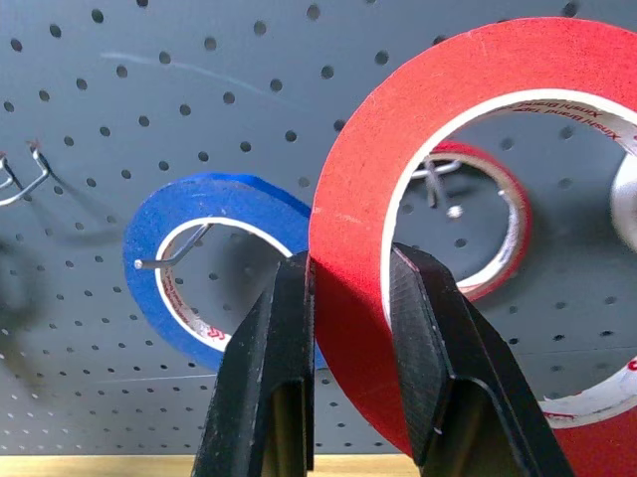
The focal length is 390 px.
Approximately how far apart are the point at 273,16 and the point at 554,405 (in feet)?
0.567

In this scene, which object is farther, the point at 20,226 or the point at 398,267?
the point at 20,226

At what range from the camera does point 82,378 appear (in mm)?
307

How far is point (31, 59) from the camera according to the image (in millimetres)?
188

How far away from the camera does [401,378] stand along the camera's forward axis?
77 mm

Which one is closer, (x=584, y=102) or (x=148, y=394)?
(x=584, y=102)

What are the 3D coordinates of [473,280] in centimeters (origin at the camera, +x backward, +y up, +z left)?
(-20.3, -2.2, -8.3)

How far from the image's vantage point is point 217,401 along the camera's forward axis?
0.198 feet

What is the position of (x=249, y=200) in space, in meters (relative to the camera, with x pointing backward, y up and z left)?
(-0.156, 0.015, 0.025)

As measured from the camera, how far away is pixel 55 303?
10.50 inches

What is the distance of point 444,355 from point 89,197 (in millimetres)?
219

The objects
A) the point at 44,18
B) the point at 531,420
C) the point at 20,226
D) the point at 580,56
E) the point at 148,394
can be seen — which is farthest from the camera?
the point at 148,394

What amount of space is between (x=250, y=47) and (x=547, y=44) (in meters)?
0.124

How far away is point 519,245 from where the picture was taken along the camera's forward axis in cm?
19.0

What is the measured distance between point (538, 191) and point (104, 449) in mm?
407

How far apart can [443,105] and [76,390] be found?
1.155ft

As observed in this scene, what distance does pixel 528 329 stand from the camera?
219mm

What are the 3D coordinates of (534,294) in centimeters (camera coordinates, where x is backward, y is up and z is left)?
(-20.8, -3.0, -11.8)

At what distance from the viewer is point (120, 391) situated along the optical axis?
12.17 inches

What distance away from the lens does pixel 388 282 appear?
89mm

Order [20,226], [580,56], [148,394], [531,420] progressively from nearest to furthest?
[531,420]
[580,56]
[20,226]
[148,394]

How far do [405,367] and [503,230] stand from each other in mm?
141

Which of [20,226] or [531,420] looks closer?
[531,420]
